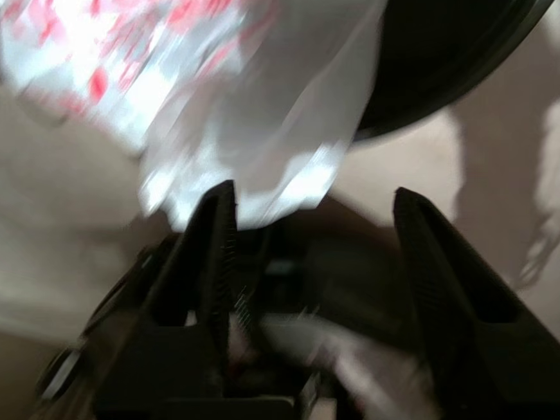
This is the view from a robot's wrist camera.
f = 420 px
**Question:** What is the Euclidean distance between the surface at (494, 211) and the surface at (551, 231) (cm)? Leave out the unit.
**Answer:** 9.8

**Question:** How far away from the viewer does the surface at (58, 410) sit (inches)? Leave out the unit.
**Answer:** 17.4

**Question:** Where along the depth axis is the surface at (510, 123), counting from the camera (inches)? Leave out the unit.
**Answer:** 20.2

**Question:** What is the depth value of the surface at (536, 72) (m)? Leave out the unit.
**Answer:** 0.468

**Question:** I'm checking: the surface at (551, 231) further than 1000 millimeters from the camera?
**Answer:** no

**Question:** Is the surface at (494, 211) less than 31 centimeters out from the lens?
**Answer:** no

